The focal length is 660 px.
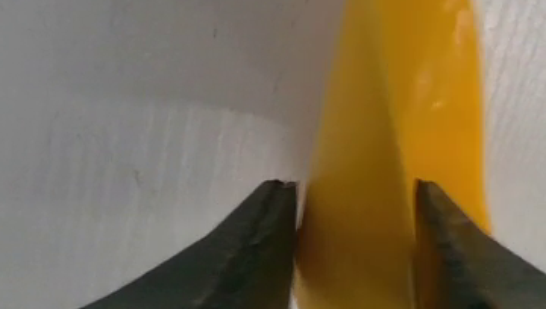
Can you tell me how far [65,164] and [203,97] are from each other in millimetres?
42

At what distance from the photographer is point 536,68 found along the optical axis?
171mm

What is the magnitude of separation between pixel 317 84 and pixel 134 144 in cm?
5.2

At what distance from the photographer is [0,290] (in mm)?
204

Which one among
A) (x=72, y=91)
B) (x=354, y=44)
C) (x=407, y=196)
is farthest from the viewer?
(x=72, y=91)

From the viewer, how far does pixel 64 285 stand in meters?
0.20

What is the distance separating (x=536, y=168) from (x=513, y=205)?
0.043 ft

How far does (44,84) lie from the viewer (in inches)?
6.93

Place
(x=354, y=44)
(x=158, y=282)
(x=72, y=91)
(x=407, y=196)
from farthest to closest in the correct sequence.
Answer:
(x=72, y=91) → (x=354, y=44) → (x=407, y=196) → (x=158, y=282)

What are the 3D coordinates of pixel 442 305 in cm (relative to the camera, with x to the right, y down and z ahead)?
(2.0, 1.8, 7.8)

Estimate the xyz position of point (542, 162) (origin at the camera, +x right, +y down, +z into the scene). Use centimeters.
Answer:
(7.8, 0.3, 18.4)

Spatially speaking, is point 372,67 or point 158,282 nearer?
point 158,282

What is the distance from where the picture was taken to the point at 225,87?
6.91 inches

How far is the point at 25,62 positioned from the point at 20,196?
39mm

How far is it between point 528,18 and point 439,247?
9.1 cm

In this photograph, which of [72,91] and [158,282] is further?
[72,91]

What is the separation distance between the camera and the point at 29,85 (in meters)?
0.18

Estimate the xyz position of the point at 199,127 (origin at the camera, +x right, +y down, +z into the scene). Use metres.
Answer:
(-0.019, -0.007, 0.181)

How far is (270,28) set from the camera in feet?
0.55

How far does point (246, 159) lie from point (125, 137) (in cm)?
3.3

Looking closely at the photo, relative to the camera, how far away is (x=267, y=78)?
0.17m

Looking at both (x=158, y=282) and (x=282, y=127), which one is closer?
(x=158, y=282)

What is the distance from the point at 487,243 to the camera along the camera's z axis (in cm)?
10.0
